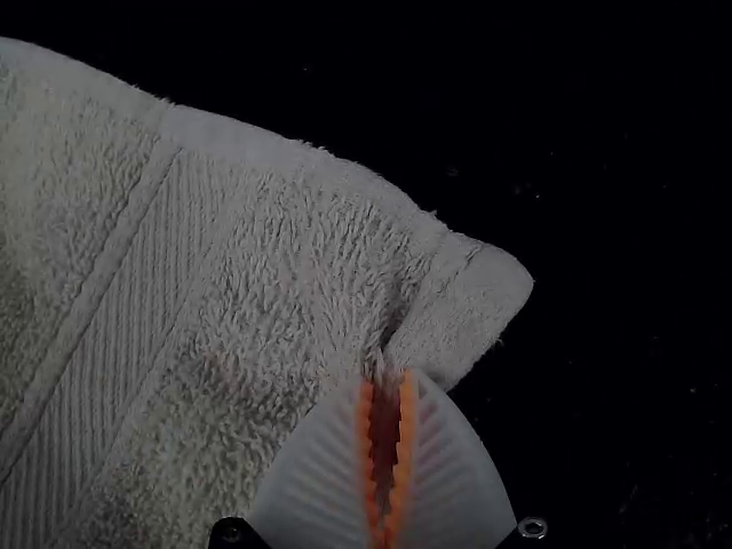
> what depth is the spot at (132, 170) at
I need it in cm.
About 13.4 cm.
> At what distance from the camera does the spot at (53, 185) appear in cm?
About 13.3 cm.
> How far does the spot at (57, 190) lie from the point of view of this shot in cm?
About 13.2 cm.
> Report the depth value at the spot at (114, 358). I need it in cm.
About 12.5 cm.
> Roughly how far is the spot at (200, 504) from the spot at (132, 170) in the actual scene in cm?
About 7.6 cm.
> Work out how far the spot at (57, 190) is from the spot at (53, 185). I need it in cm.
About 0.2 cm.
> Compute the norm of the vector from the spot at (225, 410) to the spot at (114, 358). I need it in cm.
About 2.8 cm.
